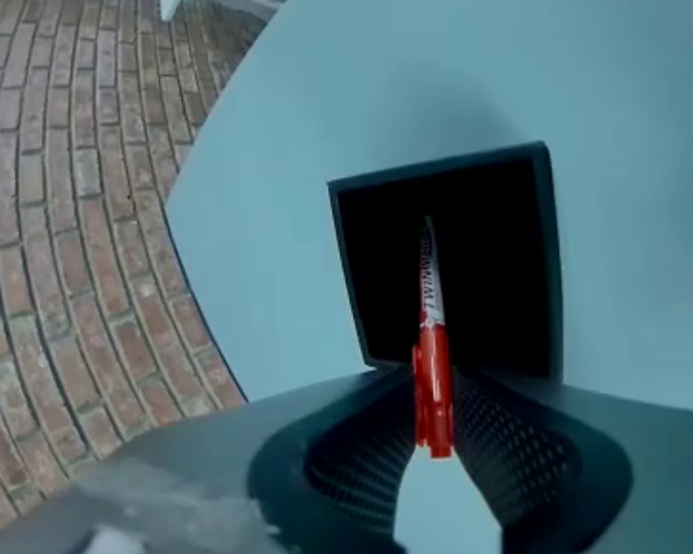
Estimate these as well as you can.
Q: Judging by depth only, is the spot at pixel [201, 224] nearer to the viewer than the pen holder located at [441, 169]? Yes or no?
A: no
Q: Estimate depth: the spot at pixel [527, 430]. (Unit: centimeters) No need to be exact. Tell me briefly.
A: Somewhere near 6 centimetres.
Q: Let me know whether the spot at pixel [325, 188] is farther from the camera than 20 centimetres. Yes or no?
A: yes
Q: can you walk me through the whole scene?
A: a red and white marker with lettering on it is held up in front of a dark, square-mouthed container. the container sits against a pale blue surface, and there's a brick-patterned floor off to the left. part of the gripper, with dark mesh-like textured sides, fills the bottom.
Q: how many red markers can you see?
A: just one
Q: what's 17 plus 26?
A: 43
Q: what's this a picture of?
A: it's a close-up from a gripper's camera of a red and white marker at the opening of a black square container on a light blue surface.
